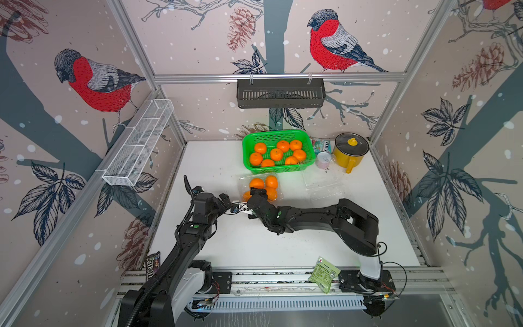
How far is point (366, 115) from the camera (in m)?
1.144
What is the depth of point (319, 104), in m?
0.919
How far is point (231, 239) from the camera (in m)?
0.874
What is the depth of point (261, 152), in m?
1.111
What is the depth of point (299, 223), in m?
0.593
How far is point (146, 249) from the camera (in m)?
0.877
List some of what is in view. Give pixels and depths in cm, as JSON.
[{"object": "green sachet on rail", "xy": [321, 275], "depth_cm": 75.4}, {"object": "green snack packet", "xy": [321, 145], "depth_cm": 116.0}, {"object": "yellow pot with lid", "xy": [350, 148], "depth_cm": 102.4}, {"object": "black wire shelf basket", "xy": [254, 93], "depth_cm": 107.8}]
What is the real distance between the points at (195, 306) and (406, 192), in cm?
103.8
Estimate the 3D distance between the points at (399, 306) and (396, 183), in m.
0.566
